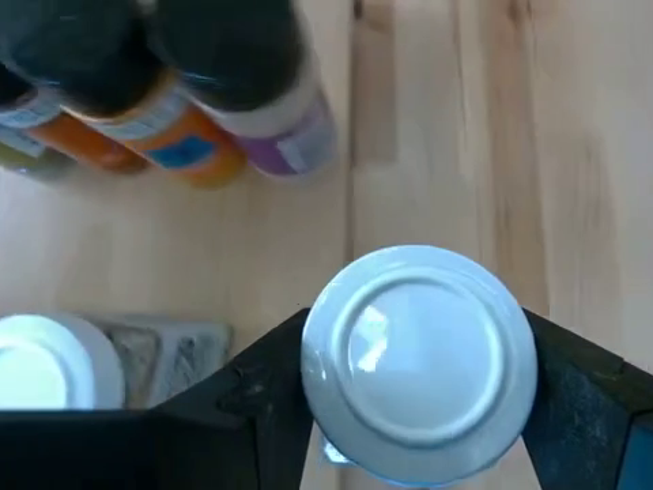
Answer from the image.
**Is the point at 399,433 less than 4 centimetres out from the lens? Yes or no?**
no

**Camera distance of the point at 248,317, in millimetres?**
roughly 232 millimetres

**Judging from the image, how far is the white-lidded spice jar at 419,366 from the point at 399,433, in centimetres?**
roughly 1.2 centimetres

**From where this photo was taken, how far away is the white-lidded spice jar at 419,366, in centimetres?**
roughly 7.9 centimetres

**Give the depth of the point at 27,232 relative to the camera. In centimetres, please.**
roughly 25.6 centimetres

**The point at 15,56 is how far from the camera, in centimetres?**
roughly 13.8 centimetres

